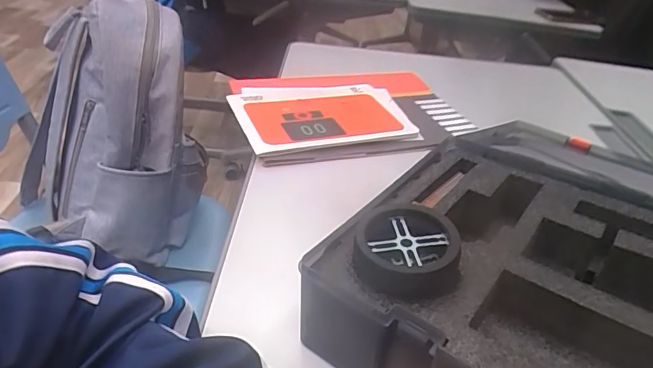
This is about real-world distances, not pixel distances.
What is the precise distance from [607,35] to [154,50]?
113.5cm

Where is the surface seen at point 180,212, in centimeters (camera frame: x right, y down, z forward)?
(-23.6, 4.6, 76.0)

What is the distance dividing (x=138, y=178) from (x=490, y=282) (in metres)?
0.51

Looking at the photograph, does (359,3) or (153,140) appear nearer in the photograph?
(153,140)

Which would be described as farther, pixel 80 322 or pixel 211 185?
pixel 211 185

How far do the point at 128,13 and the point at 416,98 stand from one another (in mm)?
427

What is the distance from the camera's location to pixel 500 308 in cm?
31.1

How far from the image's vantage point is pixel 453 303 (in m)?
0.28

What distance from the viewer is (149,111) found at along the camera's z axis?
64.5cm

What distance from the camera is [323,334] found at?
0.31m

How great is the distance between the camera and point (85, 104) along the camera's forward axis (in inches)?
25.39

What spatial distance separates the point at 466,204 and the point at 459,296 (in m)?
0.11

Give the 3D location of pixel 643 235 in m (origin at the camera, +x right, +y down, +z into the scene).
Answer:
(0.229, 0.037, 0.339)

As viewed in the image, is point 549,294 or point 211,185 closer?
point 549,294

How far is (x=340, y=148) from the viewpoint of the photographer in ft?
1.77

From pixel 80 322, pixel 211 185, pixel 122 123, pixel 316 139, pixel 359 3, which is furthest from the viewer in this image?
pixel 211 185

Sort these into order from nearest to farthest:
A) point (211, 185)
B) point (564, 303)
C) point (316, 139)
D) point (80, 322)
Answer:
point (80, 322)
point (564, 303)
point (316, 139)
point (211, 185)

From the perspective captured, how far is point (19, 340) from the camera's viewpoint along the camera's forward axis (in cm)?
20.9

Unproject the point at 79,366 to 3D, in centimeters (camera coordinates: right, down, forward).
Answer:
(-11.8, 8.8, 22.5)

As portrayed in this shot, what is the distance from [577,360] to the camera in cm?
28.4

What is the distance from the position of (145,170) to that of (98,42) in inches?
7.01

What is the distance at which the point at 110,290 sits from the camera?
0.27 metres

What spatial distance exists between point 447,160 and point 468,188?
0.05 m
